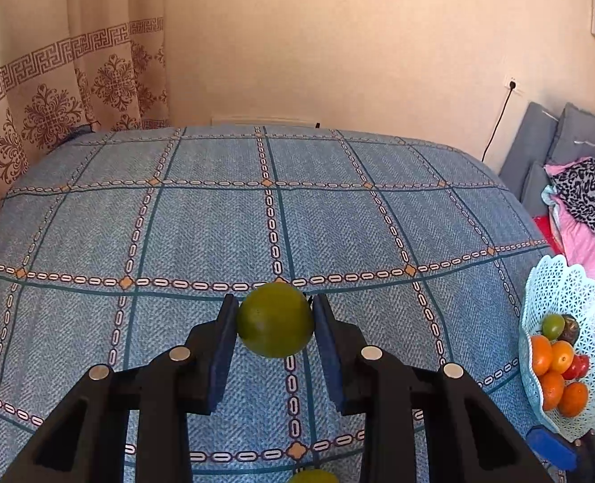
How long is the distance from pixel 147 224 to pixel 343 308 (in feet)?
0.63

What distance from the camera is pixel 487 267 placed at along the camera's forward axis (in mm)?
261

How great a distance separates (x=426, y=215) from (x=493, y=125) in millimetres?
1248

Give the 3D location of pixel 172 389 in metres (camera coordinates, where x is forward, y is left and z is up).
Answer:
(0.062, 0.033, -0.041)

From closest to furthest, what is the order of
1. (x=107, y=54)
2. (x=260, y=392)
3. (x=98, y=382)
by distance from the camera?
1. (x=98, y=382)
2. (x=260, y=392)
3. (x=107, y=54)

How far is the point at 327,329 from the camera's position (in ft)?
0.32

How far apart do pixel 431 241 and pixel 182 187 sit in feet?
0.92

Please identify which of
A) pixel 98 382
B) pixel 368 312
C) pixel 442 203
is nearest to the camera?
pixel 98 382

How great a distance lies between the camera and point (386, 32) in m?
0.76

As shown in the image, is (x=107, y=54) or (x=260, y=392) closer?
(x=260, y=392)

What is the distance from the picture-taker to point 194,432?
0.13 metres

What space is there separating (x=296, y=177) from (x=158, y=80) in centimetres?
80.1

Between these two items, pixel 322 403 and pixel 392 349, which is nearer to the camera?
pixel 322 403

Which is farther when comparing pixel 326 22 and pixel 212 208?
pixel 326 22

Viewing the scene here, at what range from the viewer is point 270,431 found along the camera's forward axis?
5.78 inches

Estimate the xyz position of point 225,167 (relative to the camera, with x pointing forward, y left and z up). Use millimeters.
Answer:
(317, 86, 90)

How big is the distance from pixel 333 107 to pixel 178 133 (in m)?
0.78

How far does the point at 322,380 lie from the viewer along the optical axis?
176mm

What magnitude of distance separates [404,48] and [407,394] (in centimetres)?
113.9

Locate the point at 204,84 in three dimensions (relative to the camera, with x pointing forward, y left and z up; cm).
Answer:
(85.7, 33.3, 57.9)

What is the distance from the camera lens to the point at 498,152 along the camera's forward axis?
1.16 meters

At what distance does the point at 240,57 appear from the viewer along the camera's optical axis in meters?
0.80

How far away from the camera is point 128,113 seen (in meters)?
0.53
